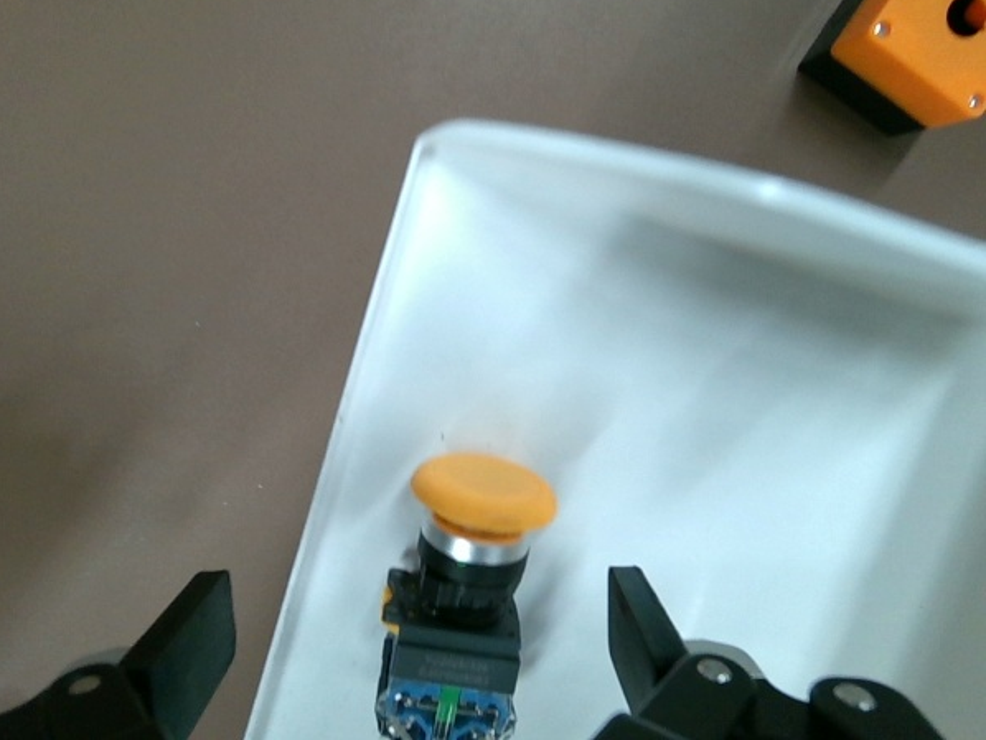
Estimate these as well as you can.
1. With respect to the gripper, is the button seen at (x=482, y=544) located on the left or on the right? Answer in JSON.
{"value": "right"}
